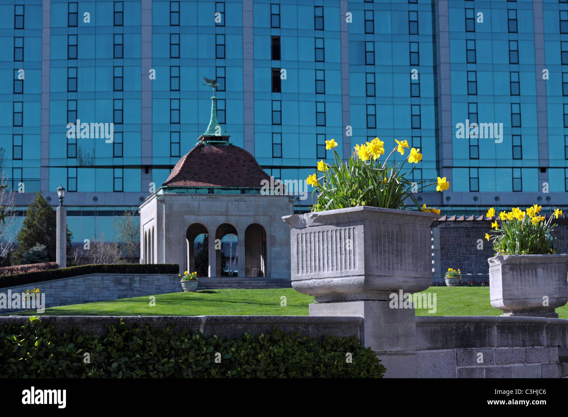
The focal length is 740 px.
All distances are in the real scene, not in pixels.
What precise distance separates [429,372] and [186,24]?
2288 inches

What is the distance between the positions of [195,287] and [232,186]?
7.60 meters

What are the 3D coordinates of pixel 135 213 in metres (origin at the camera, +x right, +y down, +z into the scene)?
(-12.07, 0.44, 60.09)

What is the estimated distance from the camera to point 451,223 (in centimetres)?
3656

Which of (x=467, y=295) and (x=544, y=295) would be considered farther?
(x=467, y=295)

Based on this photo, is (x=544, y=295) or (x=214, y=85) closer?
(x=544, y=295)

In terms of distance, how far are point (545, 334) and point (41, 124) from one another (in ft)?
188

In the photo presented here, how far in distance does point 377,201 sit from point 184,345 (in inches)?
109

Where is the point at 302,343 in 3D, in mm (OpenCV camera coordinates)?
(173, 1290, 7062)

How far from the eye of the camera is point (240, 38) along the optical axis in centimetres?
6312

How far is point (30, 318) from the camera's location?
20.6 ft

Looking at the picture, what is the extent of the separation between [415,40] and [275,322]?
6210cm

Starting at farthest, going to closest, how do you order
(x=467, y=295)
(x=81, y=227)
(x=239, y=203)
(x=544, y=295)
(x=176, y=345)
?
(x=81, y=227)
(x=239, y=203)
(x=467, y=295)
(x=544, y=295)
(x=176, y=345)

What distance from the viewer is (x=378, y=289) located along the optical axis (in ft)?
25.0

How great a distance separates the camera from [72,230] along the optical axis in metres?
60.3

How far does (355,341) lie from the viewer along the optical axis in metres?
7.37

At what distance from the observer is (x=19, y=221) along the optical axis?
59.5 meters

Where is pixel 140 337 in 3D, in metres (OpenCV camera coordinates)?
(-1.23, 1.11, 6.39)

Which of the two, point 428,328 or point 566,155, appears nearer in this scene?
point 428,328

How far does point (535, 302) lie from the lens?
11742 millimetres

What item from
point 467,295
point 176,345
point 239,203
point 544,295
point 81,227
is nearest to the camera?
point 176,345

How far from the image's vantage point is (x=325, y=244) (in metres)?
7.84

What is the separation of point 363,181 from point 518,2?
6415cm
